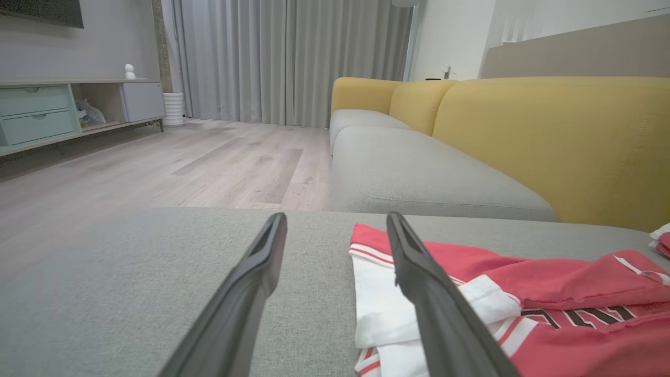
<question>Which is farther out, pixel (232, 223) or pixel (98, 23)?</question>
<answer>Pixel (98, 23)</answer>
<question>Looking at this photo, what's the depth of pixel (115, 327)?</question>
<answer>20.4 cm</answer>
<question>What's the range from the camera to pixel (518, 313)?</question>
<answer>20.7 cm</answer>
